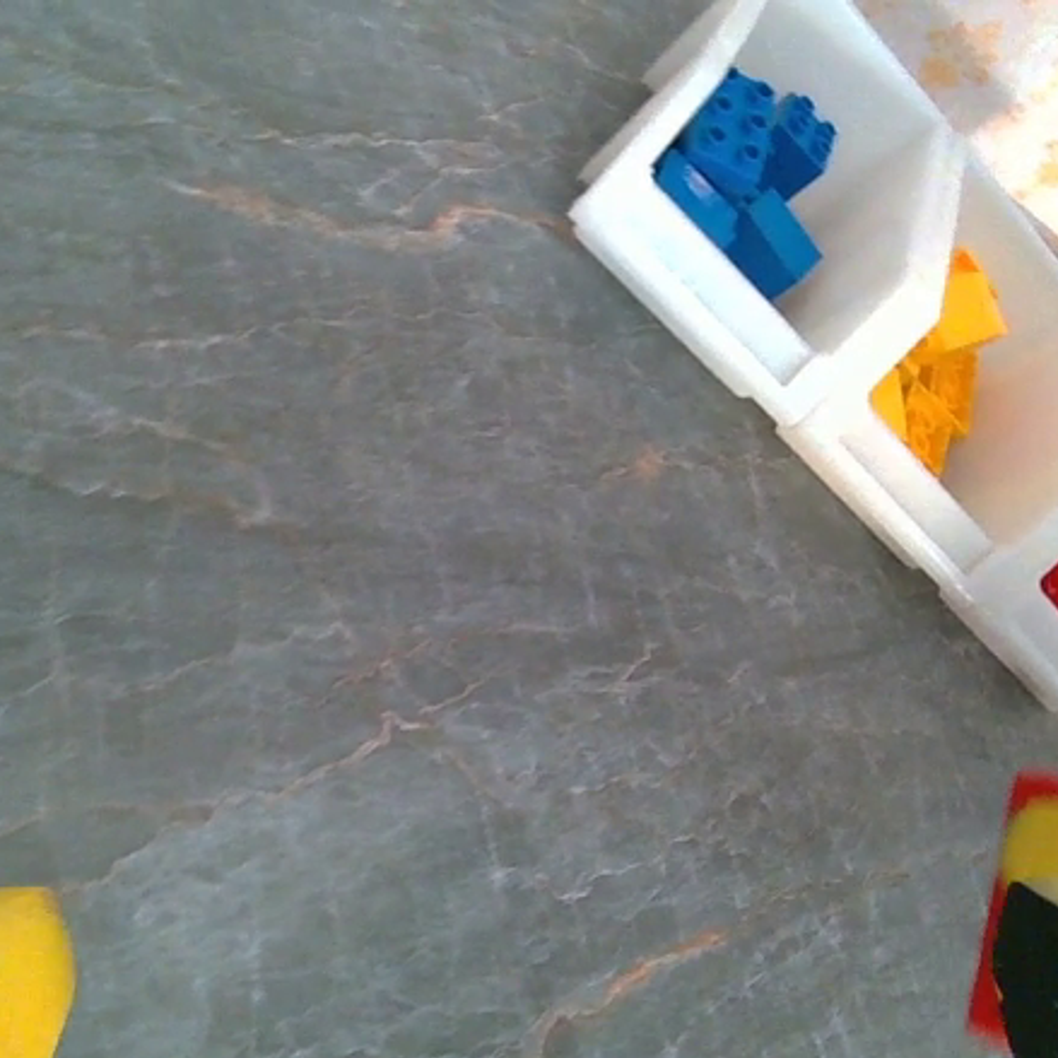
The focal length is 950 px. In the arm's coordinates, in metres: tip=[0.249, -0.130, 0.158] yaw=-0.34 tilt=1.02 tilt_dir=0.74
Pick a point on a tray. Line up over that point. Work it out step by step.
Tray: pixel (683, 302)
Where the gripper would land: (110, 958)
Gap right in the image ≈ 0.157 m
Gap up in the image ≈ 0.227 m
Image right, in the arm's axes = (cos(yaw), sin(yaw)) = (cos(-0.34), sin(-0.34)) = (0.943, -0.333)
Image up, in the arm's axes = (-sin(yaw), cos(yaw)) = (0.333, 0.943)
Move = gap right · image right + gap up · image up = 0.157 · (0.943, -0.333) + 0.227 · (0.333, 0.943) = (0.224, 0.162) m
Target = tip + move = (0.249, -0.130) + (0.224, 0.162) = (0.473, 0.032) m
Distance to move = √(0.224² + 0.162²) = 0.276 m
Lined up before the move (within 0.02 m)? 0.276 ≥ 0.02, so no
